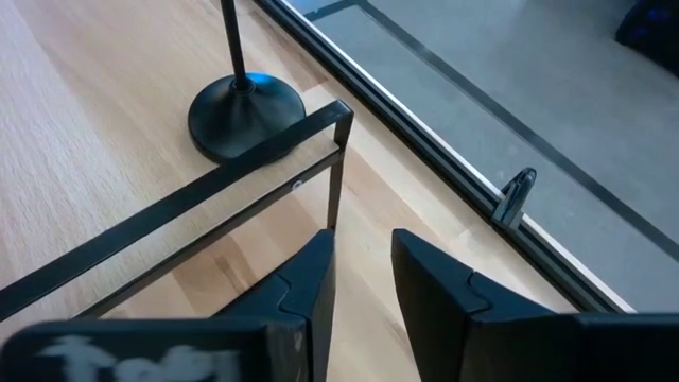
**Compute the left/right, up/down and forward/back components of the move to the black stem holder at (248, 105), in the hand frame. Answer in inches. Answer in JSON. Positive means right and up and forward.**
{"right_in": -2.4, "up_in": 1.3, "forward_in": 3.9}

